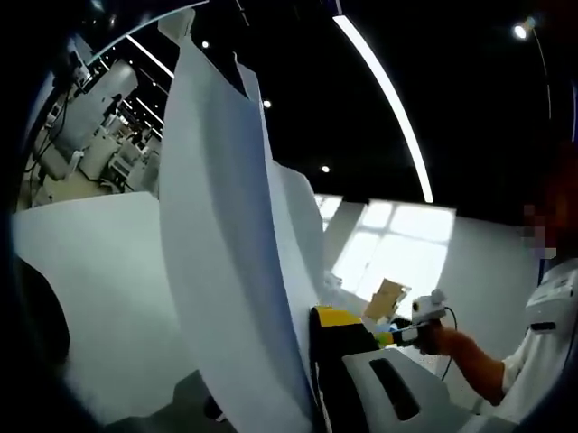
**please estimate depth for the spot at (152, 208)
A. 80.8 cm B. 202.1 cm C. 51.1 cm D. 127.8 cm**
C

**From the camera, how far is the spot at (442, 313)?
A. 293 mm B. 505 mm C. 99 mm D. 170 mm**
A

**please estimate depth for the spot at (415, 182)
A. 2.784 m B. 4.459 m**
A

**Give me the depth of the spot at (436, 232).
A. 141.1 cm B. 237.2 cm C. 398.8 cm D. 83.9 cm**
B

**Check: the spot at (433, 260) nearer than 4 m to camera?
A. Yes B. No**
A

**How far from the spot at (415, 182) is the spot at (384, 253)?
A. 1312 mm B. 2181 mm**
A

